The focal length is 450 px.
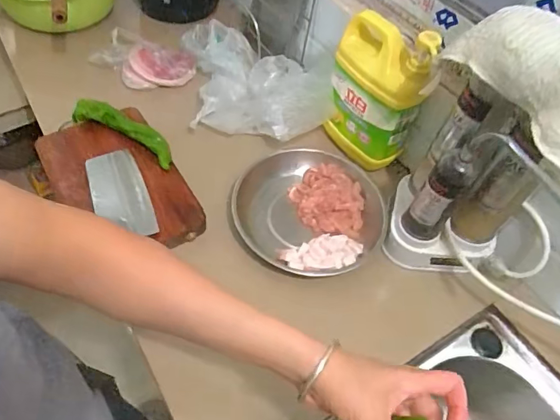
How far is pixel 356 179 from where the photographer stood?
0.737m

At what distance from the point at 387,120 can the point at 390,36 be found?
0.116 meters

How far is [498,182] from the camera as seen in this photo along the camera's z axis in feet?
1.818

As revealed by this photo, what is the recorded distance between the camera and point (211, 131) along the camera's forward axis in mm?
793

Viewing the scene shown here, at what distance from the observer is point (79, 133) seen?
72.1 centimetres

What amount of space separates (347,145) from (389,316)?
277 millimetres

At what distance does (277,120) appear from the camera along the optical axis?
71.8cm

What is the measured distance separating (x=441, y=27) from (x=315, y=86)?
0.611 ft

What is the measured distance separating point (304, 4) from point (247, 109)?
25.2 cm

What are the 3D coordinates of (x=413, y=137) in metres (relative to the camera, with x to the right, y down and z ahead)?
(0.217, -0.123, 0.768)

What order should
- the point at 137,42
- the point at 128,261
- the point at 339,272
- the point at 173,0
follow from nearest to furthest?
the point at 128,261
the point at 339,272
the point at 137,42
the point at 173,0

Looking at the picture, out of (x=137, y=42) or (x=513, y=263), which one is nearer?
(x=513, y=263)

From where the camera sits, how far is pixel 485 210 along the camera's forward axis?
0.582 meters

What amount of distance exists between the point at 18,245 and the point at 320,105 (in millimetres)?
486

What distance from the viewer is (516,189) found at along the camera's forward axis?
1.816 feet

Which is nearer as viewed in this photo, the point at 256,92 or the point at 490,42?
the point at 490,42

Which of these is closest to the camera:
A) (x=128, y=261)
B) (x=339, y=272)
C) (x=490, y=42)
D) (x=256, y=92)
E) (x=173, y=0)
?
(x=128, y=261)

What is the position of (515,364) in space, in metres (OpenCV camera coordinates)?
(0.304, 0.200, 0.636)

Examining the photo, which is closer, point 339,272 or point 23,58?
point 339,272

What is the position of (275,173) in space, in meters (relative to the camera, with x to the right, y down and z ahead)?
(-0.011, -0.061, 0.729)

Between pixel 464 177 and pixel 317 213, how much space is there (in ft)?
0.742

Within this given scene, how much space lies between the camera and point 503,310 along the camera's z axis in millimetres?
655

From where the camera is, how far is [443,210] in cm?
58.4
